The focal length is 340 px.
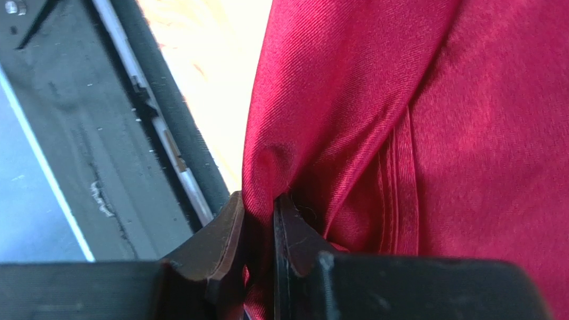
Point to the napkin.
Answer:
(480, 130)

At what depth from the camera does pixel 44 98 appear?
23.6 cm

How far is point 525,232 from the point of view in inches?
4.92

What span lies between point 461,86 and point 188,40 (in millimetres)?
125

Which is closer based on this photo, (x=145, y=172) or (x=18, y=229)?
(x=145, y=172)

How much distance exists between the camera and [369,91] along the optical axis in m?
0.131

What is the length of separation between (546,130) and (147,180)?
19.7cm

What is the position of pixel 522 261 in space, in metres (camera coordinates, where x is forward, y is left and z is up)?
(0.127, -0.084, -0.036)

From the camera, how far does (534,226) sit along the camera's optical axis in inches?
4.85

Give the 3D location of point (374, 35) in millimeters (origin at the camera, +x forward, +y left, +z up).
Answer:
(125, -32, 45)

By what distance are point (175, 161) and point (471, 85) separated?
0.523 feet

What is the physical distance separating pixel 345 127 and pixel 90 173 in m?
0.189

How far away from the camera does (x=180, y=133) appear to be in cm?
20.4

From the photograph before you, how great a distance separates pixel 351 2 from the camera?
0.390 ft

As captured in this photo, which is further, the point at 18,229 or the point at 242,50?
the point at 18,229

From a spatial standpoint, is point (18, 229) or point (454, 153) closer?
point (454, 153)

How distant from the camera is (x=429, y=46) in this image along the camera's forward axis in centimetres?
12.1

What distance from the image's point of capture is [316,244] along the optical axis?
0.292ft
